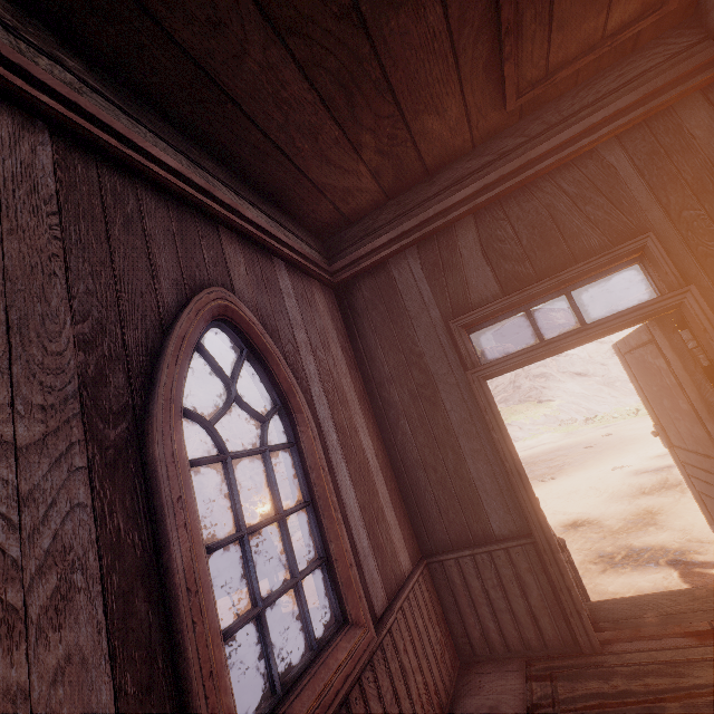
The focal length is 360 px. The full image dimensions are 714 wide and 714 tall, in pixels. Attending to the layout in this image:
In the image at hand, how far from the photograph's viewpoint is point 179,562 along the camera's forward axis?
4.29 ft

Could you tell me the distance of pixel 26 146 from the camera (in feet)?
4.99

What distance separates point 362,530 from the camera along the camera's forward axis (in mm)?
2629

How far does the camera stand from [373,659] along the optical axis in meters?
2.10

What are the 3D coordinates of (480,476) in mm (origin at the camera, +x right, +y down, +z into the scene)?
(1111, 1081, 3217)

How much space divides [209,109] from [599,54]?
10.0 ft

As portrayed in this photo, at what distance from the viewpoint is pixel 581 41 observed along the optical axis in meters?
2.72

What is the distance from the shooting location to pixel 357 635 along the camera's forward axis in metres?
2.02

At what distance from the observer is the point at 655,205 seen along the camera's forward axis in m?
2.89

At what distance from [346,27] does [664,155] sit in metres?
2.69

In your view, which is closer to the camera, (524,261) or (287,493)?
(524,261)

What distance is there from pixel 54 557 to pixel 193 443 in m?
33.8

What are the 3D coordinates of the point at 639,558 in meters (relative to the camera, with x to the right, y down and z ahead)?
(4.49, 3.20, 5.67)

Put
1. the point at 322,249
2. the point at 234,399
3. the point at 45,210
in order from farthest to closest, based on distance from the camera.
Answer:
the point at 322,249
the point at 234,399
the point at 45,210

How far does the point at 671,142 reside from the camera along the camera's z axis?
9.49ft

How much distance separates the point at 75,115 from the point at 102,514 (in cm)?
182

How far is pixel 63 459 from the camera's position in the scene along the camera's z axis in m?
1.19

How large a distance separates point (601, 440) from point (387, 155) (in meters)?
18.9

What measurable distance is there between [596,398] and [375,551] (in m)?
31.4

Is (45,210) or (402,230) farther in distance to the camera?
(402,230)

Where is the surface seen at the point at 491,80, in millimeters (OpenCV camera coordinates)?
(1080, -2219, 2869)

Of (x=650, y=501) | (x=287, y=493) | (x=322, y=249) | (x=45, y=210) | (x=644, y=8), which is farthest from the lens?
(x=287, y=493)

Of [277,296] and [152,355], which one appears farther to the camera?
[277,296]
